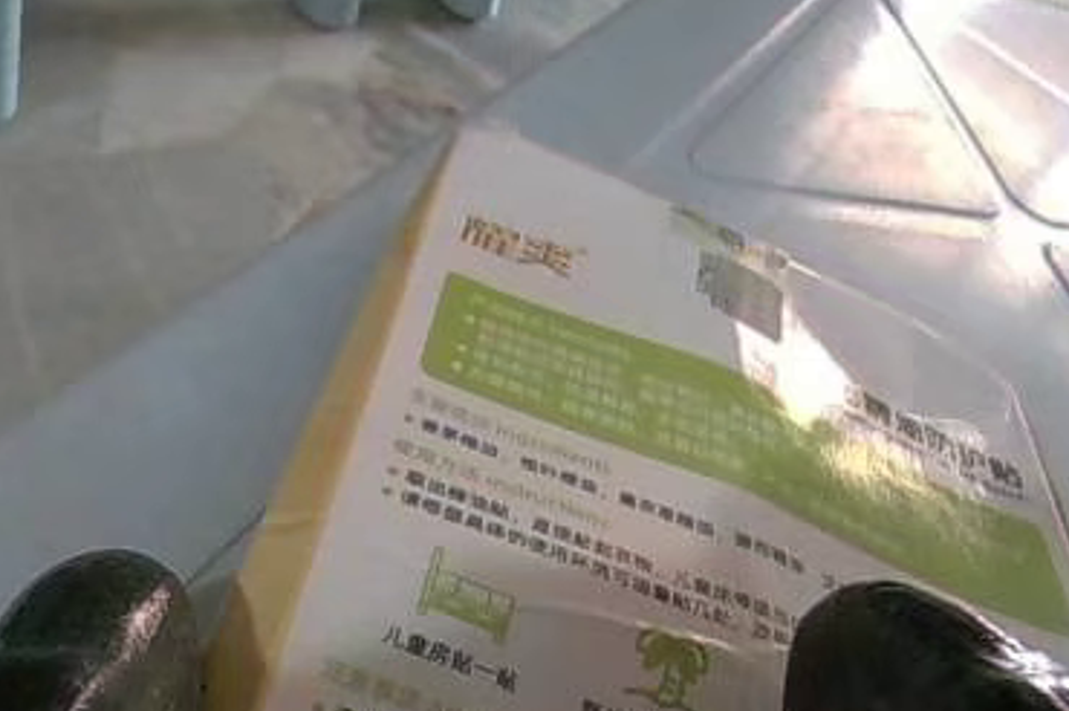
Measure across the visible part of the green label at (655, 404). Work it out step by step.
True span ≈ 8.2 cm
Opposite edges: (436, 312), (1054, 571)
Span in pixels = √((1054 - 436)² + (571 - 312)²) = 670 px
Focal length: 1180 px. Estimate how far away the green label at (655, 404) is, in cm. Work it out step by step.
Depth = focal length · true span / span in pixels = 1180 · 8.2 / 670 = 14.4 cm
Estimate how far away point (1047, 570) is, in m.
0.143
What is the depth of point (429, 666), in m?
0.107
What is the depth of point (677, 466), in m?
0.129
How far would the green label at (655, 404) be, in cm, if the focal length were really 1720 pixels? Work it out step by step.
Depth = focal length · true span / span in pixels = 1720 · 8.2 / 670 = 21.1 cm
